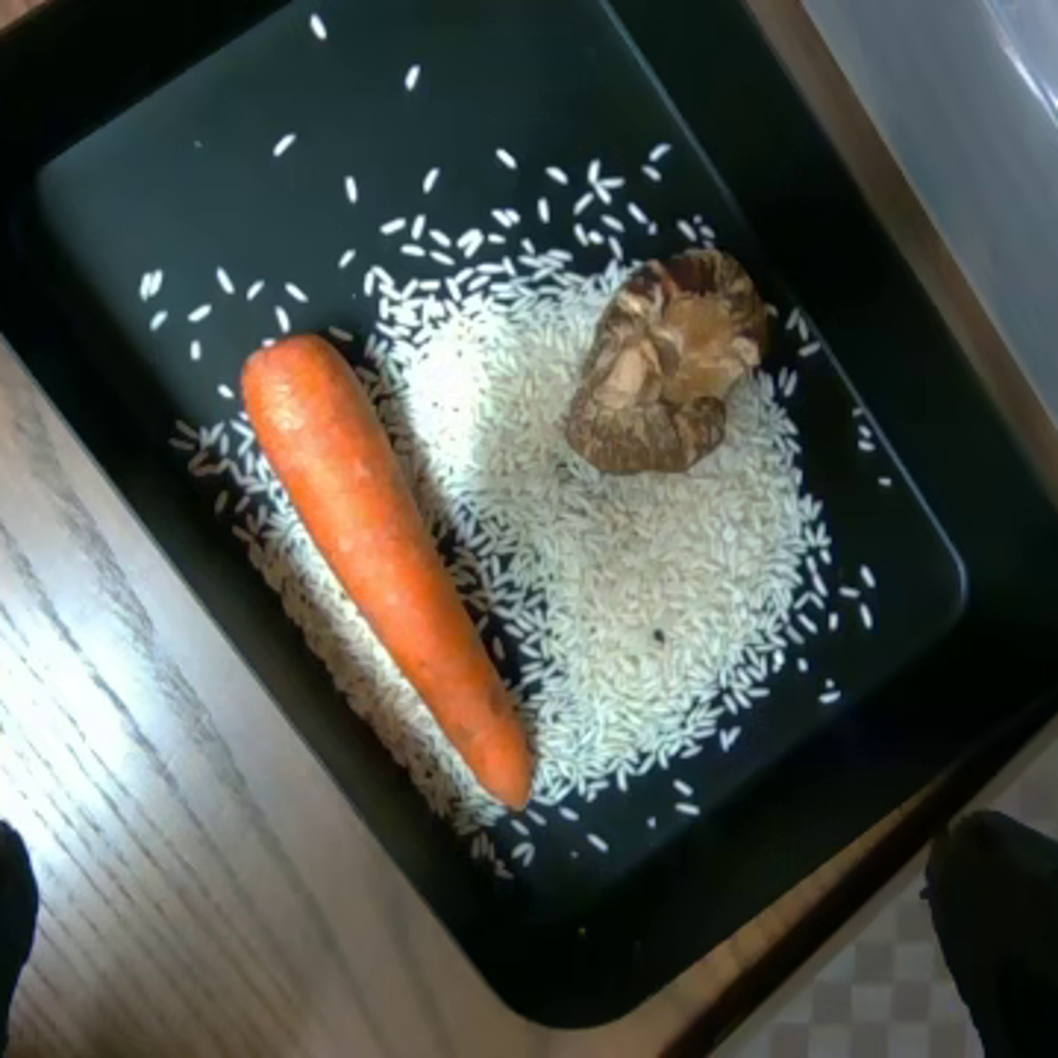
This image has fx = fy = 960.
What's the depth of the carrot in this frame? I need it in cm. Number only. 22.6
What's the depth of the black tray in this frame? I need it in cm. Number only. 24.6
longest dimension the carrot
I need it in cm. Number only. 13.2
